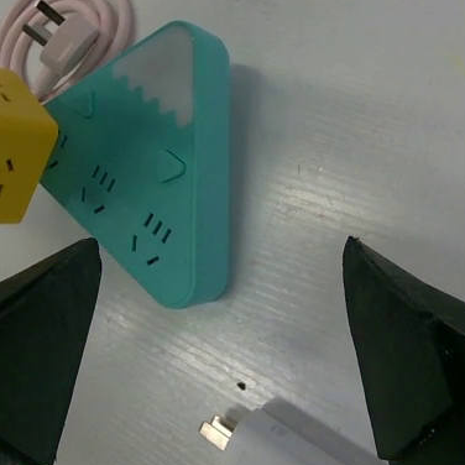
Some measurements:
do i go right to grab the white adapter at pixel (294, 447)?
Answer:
Yes
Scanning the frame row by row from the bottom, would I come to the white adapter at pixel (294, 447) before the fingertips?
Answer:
Yes
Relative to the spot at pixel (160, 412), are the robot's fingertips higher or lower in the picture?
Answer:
Higher
